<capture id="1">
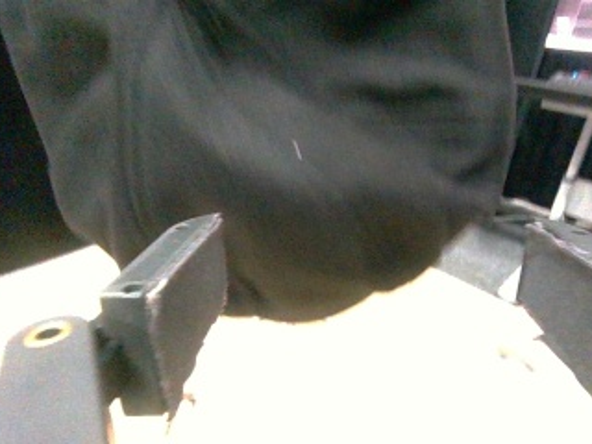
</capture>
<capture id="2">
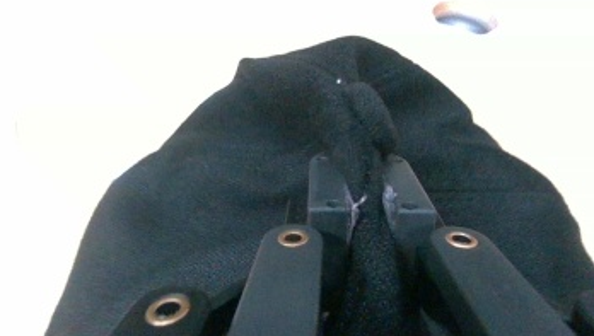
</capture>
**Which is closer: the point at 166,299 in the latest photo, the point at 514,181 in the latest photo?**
the point at 166,299 in the latest photo

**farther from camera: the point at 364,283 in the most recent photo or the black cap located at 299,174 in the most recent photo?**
the black cap located at 299,174 in the most recent photo

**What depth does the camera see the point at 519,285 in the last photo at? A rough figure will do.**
60 mm

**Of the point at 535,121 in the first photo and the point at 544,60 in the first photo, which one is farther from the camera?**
the point at 535,121 in the first photo

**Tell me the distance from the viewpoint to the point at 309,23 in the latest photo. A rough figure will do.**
306 mm

